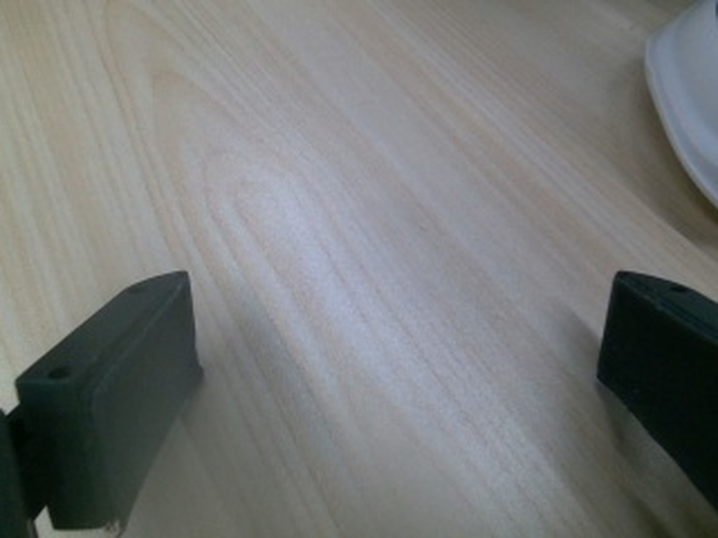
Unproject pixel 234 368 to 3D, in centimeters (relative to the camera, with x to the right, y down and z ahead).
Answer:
(-2.6, 2.1, 10.0)

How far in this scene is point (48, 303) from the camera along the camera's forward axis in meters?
0.107

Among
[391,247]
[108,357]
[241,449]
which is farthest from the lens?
[391,247]

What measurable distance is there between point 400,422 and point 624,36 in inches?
5.39

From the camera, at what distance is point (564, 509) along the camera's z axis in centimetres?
8.8

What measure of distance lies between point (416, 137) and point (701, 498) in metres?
0.099

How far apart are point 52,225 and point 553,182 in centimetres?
12.4

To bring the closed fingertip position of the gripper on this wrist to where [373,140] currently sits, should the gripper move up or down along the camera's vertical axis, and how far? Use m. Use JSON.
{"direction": "up", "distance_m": 0.041}

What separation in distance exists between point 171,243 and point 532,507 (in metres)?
0.094

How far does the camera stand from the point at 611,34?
0.150 m

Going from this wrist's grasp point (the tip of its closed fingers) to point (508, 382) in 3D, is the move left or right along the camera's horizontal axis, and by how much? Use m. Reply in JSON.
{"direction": "right", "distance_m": 0.023}

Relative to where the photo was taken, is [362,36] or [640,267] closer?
[640,267]

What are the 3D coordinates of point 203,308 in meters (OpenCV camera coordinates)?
(-0.034, 0.009, 0.107)

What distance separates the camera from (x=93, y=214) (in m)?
0.119

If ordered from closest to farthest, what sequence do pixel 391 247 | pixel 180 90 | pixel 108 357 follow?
1. pixel 108 357
2. pixel 391 247
3. pixel 180 90

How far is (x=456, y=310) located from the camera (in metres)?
0.107

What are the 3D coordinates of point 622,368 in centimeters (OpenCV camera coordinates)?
(4.5, 1.7, 8.4)

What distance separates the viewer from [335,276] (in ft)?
0.363

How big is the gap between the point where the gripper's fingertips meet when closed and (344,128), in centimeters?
5.0

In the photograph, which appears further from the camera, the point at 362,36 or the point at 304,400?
the point at 362,36

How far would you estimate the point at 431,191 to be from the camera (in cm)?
12.2

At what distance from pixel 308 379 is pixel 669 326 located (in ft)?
0.210

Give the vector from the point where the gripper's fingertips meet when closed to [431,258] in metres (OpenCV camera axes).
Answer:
(0.009, -0.009, 0.000)

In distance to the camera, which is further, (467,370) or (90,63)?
(90,63)

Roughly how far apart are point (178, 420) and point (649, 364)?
0.085 m

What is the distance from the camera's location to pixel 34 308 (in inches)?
4.19

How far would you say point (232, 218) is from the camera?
0.118m
